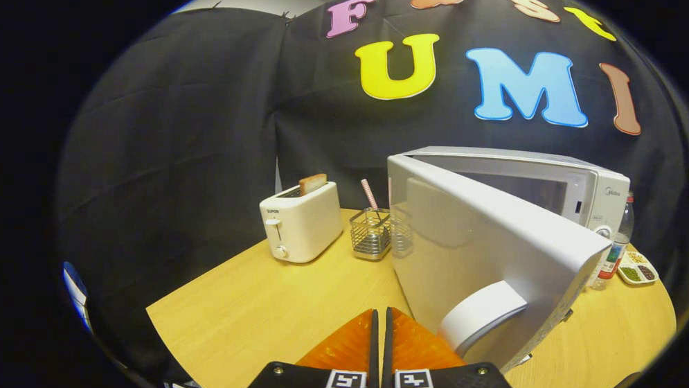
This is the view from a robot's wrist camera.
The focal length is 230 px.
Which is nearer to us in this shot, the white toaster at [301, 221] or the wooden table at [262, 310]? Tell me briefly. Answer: Looks like the wooden table.
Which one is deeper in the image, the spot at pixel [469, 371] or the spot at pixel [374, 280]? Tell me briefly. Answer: The spot at pixel [374, 280], by depth.
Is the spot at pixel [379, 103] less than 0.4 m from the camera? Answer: Nope.
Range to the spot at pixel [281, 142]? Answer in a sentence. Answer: I'd say 0.976 m.
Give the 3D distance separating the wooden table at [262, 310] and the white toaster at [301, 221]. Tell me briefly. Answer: Straight line: 0.217 m.
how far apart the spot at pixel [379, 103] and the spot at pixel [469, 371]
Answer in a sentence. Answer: The distance is about 0.797 m.
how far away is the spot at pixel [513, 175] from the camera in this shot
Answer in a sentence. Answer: That's 0.259 m.
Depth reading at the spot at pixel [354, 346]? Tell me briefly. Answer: Approximately 0.085 m.
